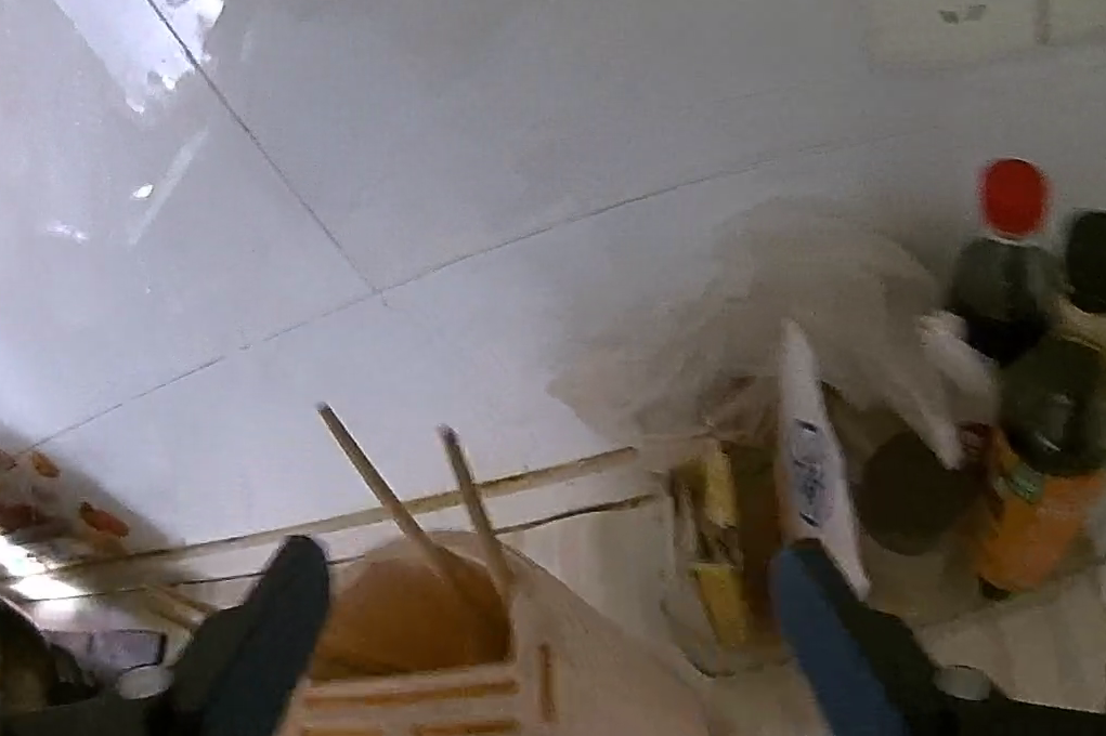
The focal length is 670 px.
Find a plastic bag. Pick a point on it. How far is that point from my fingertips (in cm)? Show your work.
Where the fingertips would meet: at (554, 553), depth: about 12.9 cm
Plastic bag: at (673, 376), depth: about 32.5 cm
Ahead = object depth - fingertip depth = 32.5 - 12.9 = 19.6 cm
Right of the fingertips: about 6.0 cm
Down from the fingertips: about -3.3 cm
Total distance = sqrt(ahead^2 + right^2 + down^2) = sqrt(19.6^2 + 6.0^2 + (-3.3)^2) = 20.8 cm
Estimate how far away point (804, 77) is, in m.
0.241
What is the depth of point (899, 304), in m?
0.295
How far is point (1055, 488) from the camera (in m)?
0.208
